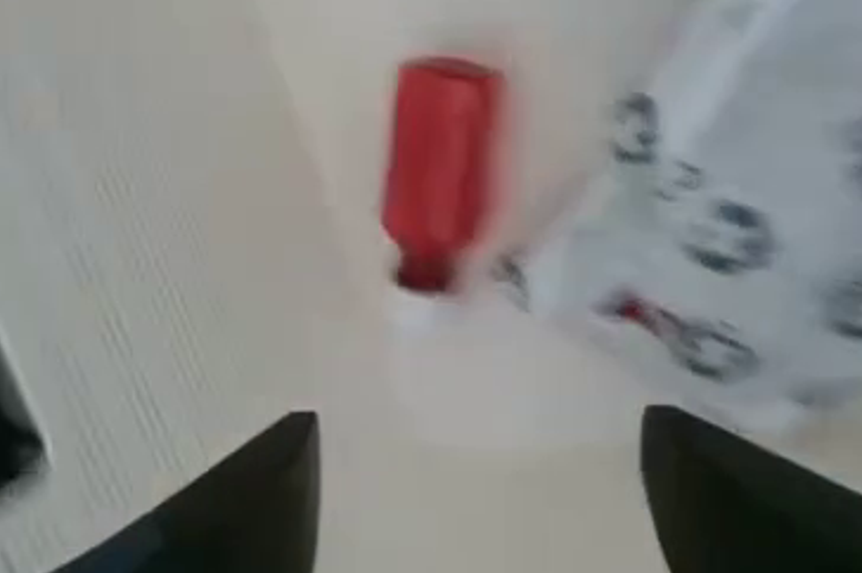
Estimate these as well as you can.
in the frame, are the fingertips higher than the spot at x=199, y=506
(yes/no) Yes.
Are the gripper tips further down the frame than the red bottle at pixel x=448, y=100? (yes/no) Yes.
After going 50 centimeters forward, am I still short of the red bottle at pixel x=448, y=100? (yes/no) No.
